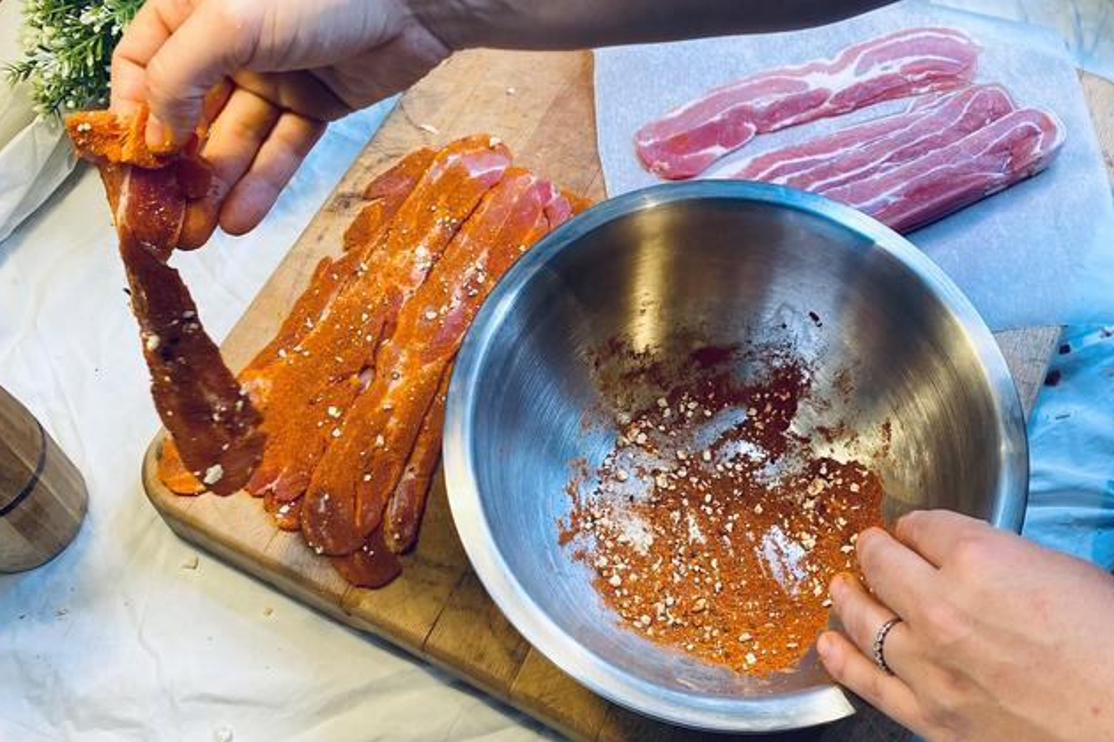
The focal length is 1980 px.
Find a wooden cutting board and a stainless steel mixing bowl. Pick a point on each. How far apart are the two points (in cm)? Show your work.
Wooden cutting board: pixel (441, 582), depth ≈ 82.6 cm
Stainless steel mixing bowl: pixel (715, 302), depth ≈ 88.1 cm
Gap in the image plane ≈ 16.2 cm
Depth gap = 88.1 - 82.6 = 5.5 cm
Total distance = √(gap in the image plane² + depth gap²) = √(16.2² + 5.5²) = 17.1 cm
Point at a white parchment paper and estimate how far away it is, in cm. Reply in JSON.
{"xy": [973, 244], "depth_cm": 91.5}
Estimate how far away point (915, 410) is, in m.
0.840
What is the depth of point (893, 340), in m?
0.846
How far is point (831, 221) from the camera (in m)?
0.839
